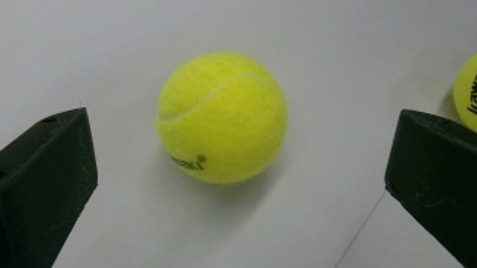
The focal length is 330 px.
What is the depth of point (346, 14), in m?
0.268
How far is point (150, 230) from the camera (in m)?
0.173
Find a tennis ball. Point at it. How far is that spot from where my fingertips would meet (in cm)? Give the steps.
Where the fingertips would meet: pixel (234, 138), depth ≈ 10.8 cm
Tennis ball: pixel (223, 111), depth ≈ 14.0 cm
Ahead = object depth - fingertip depth = 14.0 - 10.8 = 3.2 cm
Right of the fingertips ≈ -0.3 cm
Down from the fingertips ≈ -1.3 cm
Total distance = sqrt(ahead^2 + right^2 + down^2) = sqrt(3.2^2 + (-0.3)^2 + (-1.3)^2) = 3.5 cm
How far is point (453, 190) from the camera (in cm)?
7.4
